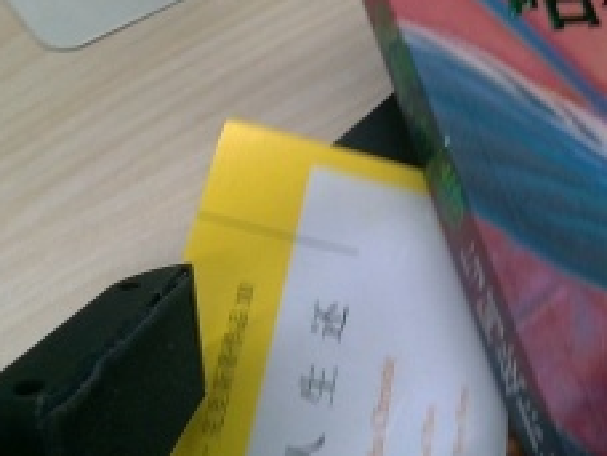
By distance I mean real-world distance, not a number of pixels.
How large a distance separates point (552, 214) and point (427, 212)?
0.027 meters

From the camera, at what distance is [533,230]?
0.340ft

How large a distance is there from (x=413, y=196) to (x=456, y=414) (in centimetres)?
4.6

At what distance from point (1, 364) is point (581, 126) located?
0.503 ft

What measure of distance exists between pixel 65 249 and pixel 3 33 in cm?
8.0

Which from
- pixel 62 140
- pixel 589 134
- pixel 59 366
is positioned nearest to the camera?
pixel 59 366

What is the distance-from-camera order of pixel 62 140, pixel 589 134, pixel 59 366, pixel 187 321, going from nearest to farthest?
pixel 59 366 < pixel 187 321 < pixel 589 134 < pixel 62 140

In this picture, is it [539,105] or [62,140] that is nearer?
[539,105]

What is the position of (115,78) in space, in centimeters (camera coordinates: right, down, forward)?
(-5.8, -4.7, 20.0)

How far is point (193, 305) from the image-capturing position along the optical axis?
9.0 centimetres

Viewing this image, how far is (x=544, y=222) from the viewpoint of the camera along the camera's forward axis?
10.4 cm

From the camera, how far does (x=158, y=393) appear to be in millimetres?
80

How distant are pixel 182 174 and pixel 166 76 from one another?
0.037 metres

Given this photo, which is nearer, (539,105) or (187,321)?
(187,321)

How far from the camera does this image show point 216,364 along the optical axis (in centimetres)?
10.7

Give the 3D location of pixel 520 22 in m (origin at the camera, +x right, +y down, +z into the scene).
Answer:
(0.048, -0.046, 0.126)

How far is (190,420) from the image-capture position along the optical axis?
102 mm

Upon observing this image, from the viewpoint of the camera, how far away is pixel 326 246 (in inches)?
4.61

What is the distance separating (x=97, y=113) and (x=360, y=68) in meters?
0.086

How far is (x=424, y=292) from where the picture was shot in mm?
114

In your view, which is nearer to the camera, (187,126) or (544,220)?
(544,220)

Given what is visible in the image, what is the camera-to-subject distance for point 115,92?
0.198 m

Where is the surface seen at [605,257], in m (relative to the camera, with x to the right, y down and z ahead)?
(0.057, 0.005, 0.101)
